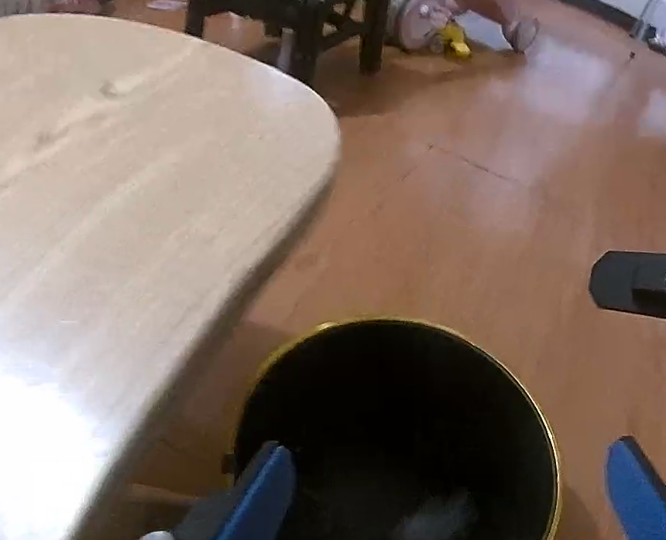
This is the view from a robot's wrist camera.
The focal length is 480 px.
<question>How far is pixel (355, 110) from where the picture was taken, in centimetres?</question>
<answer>107.6 cm</answer>
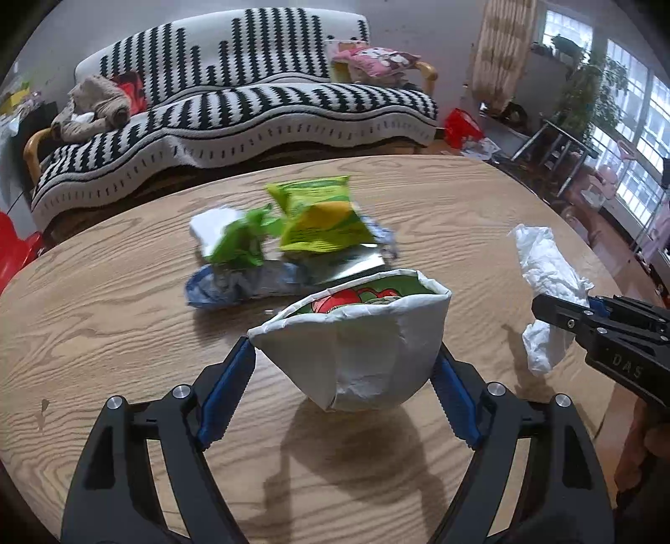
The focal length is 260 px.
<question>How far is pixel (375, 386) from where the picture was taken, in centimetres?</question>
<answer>8.7 cm</answer>
